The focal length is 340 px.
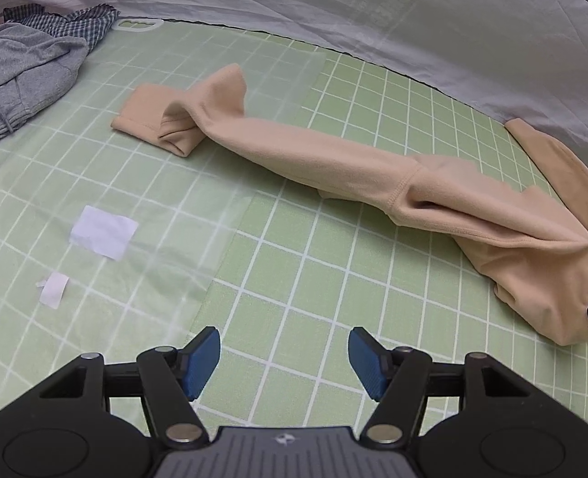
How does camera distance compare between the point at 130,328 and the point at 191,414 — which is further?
the point at 130,328

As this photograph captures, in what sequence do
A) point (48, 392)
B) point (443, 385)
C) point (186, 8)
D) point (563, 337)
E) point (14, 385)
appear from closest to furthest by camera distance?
point (48, 392) < point (443, 385) < point (14, 385) < point (563, 337) < point (186, 8)

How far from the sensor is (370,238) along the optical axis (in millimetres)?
297

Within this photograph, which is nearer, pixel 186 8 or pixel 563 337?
pixel 563 337

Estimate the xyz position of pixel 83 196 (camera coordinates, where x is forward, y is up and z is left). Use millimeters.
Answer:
(265, 42, 192)

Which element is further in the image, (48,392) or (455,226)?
(455,226)

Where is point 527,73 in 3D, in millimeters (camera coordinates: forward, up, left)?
(393, 267, -370)

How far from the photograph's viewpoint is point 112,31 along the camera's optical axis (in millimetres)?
411

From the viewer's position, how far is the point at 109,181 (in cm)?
27.8

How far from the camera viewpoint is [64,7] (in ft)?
1.291

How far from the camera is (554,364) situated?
0.880 ft

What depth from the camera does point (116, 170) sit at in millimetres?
285

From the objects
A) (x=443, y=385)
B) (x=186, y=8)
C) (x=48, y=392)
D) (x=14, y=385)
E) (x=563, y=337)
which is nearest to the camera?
(x=48, y=392)

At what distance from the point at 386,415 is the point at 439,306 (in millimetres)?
234

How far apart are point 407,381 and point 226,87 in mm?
289

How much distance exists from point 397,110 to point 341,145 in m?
0.179

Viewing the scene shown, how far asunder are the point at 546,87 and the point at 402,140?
30.9cm

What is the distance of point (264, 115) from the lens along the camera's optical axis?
13.90 inches

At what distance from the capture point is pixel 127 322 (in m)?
0.221

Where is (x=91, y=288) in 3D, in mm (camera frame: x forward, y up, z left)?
(227, -37, 158)

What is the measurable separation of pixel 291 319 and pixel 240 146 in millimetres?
151

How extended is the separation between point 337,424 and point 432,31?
52.2 centimetres

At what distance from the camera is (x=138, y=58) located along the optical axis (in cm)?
37.9
